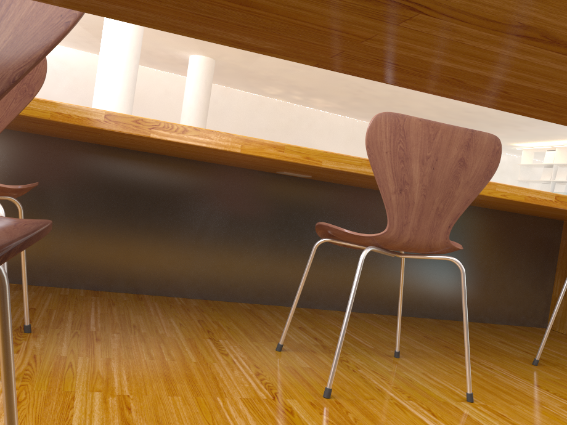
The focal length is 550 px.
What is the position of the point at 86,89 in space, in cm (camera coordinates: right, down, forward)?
(-357, -223, 983)

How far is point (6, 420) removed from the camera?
0.52m

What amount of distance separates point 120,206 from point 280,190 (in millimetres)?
653

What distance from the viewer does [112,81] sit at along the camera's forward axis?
19.0 ft

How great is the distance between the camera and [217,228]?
7.31 ft

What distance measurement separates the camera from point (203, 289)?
2.23 metres

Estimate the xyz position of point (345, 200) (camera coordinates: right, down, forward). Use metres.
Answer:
(0.27, -0.05, 2.41)

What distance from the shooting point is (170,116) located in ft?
34.0

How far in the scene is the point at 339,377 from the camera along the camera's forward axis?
1.46 meters

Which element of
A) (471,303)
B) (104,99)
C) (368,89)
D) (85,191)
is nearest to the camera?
(85,191)

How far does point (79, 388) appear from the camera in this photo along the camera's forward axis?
1.12m

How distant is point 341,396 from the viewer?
132 cm

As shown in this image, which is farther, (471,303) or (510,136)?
(510,136)

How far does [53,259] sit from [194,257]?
1.74ft

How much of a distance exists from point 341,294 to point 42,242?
4.11ft

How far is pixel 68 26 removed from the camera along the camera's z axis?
0.52 m

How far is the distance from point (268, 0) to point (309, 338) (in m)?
1.63

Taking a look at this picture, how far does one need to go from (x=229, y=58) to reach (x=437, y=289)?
22.7ft

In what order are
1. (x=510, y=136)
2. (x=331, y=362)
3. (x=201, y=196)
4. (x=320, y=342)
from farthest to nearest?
(x=510, y=136), (x=201, y=196), (x=320, y=342), (x=331, y=362)

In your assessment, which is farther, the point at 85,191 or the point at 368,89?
the point at 368,89

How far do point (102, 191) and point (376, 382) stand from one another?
124 cm

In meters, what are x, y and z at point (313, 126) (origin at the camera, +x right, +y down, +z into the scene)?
(0.62, -1.78, 11.31)

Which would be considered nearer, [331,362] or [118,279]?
[331,362]
